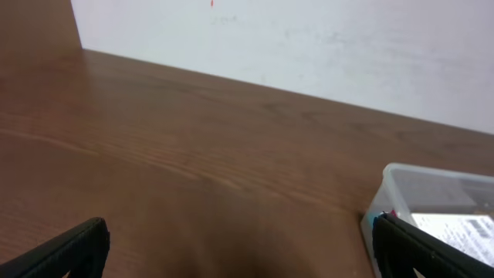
**L/R offset to the box at <440, 199> from the tips?**
From here, 241 millimetres to the right.

